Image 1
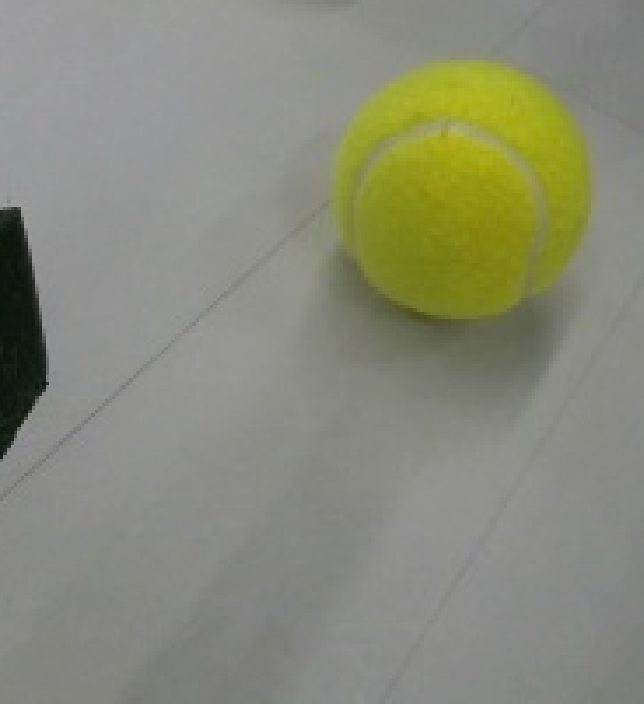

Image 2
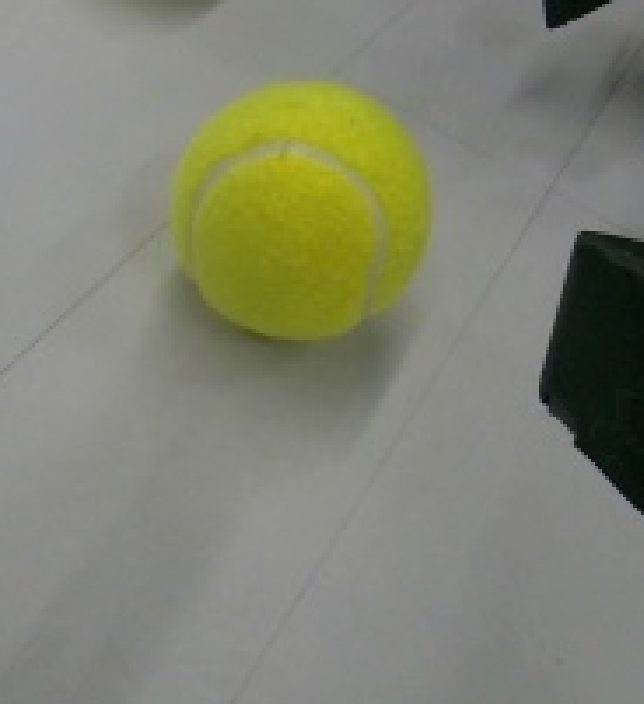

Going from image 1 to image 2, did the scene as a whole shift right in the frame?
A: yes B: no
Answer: B
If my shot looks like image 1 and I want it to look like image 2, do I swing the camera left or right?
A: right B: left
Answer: A
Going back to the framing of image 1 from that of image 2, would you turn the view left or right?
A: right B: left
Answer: B
